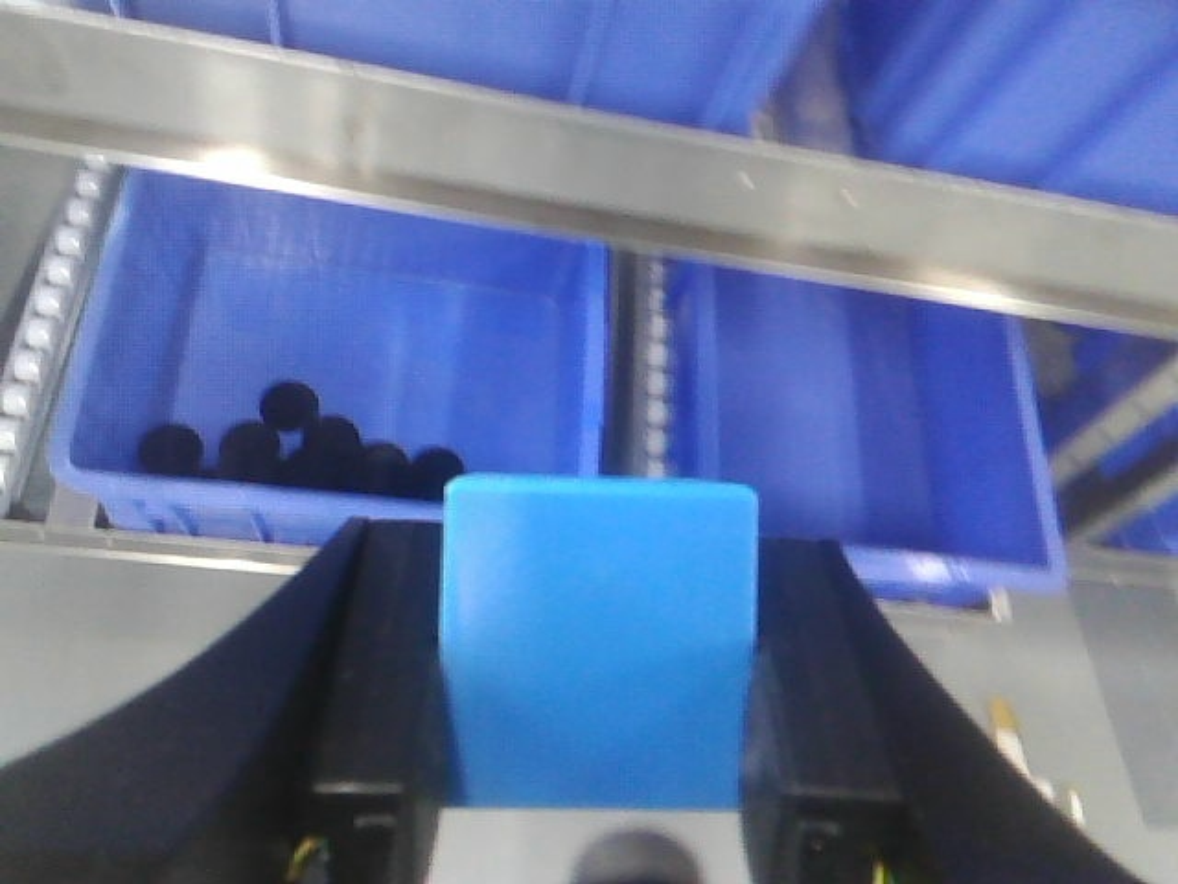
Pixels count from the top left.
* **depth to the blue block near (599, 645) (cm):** 10.0
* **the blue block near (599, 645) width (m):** 0.034
